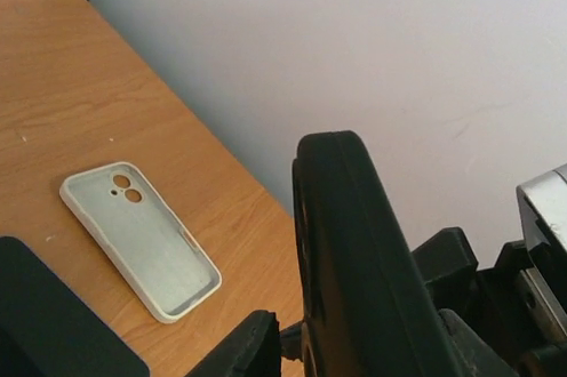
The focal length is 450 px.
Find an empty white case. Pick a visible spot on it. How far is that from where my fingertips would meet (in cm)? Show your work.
Where the fingertips would meet: pixel (352, 337), depth ≈ 9.5 cm
Empty white case: pixel (138, 239), depth ≈ 39.2 cm
Forward = object depth - fingertip depth = 39.2 - 9.5 = 29.7 cm
Right of the fingertips ≈ -18.4 cm
Down from the fingertips ≈ 2.3 cm
Distance = √(forward² + right² + down²) = √(29.7² + (-18.4)² + 2.3²) = 35.0 cm
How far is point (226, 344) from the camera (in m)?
0.075
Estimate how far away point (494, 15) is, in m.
0.477
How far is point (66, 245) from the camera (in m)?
0.347
